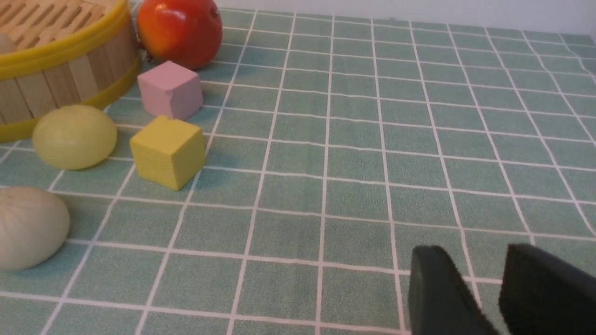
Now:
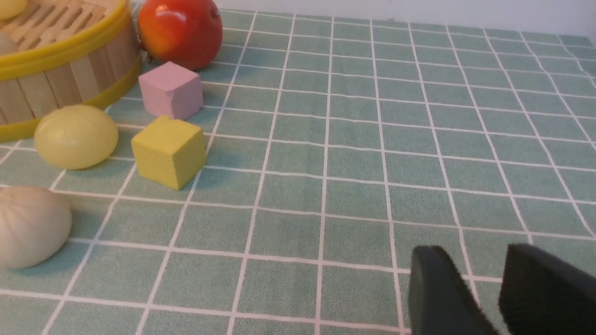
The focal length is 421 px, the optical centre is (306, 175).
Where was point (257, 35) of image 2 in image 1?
[257, 34]
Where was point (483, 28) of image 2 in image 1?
[484, 27]
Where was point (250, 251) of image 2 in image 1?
[250, 252]
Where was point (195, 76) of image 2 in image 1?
[195, 75]
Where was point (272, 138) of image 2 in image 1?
[272, 138]
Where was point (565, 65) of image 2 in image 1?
[568, 64]
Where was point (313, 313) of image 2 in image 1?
[313, 316]
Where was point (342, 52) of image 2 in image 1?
[343, 51]
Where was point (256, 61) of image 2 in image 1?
[256, 60]
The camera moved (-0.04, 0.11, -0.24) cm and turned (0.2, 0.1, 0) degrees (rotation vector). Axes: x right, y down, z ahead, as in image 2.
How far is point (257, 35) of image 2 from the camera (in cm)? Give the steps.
In image 1: (257, 34)
Lens distortion: small
With the camera's turn undone = (257, 34) rotated by (-0.2, -0.1, 0) degrees = (256, 36)
Disparity in x = 256 - 257 = -1 px, too small to triangulate
Depth: about 48.5 cm
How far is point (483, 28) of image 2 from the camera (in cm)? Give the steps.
In image 1: (484, 27)
Lens distortion: small
With the camera's turn undone = (484, 27) rotated by (-0.2, -0.1, 0) degrees = (483, 29)
Disparity in y = 29 - 28 = 1 px, too small to triangulate
Depth: about 53.5 cm
